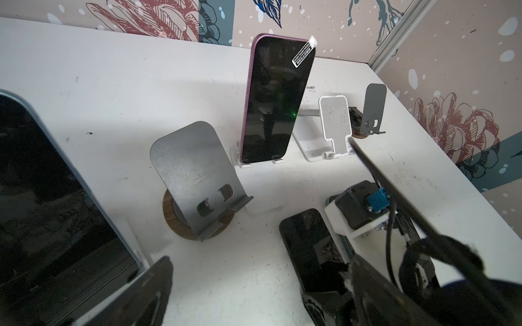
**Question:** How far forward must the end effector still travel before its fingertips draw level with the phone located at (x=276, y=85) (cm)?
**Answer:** around 15.2 cm

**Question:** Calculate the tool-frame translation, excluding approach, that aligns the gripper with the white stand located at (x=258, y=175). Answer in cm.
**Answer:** right 0.1 cm and down 6.5 cm

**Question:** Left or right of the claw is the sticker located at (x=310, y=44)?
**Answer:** right

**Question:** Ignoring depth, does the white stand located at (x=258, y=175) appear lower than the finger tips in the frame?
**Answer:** no

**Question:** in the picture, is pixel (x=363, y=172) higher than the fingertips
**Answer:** yes

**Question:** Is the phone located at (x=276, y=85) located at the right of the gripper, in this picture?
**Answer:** yes

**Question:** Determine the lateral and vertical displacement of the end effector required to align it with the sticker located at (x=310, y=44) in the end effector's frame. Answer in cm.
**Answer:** right 5.5 cm and up 10.1 cm

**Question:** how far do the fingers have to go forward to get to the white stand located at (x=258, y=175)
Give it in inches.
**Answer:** around 7.4 in

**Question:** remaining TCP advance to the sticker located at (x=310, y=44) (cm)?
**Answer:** around 15.5 cm

